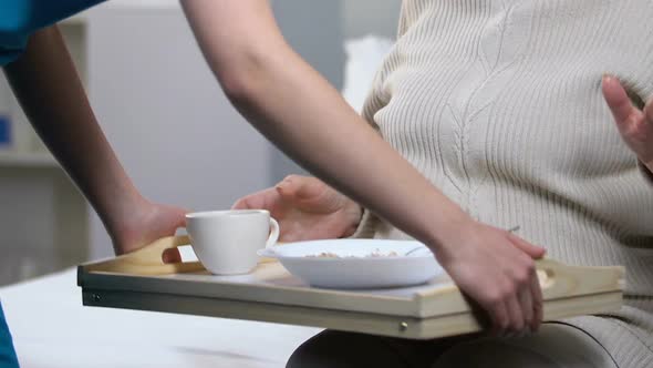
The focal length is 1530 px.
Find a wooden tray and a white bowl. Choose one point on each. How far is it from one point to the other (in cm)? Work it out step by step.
Wooden tray: at (325, 303), depth ≈ 149.5 cm
White bowl: at (356, 262), depth ≈ 151.0 cm
Difference in the image plane ≈ 5.0 cm
Depth difference = 151.0 - 149.5 = 1.5 cm
Straight-line distance = sqrt(difference in the image plane^2 + depth difference^2) = sqrt(5.0^2 + 1.5^2) = 5.2 cm
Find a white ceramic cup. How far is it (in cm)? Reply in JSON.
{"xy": [230, 238], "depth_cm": 168.8}
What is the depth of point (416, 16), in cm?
218.8
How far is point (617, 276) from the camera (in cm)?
160.9
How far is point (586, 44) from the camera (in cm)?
196.1
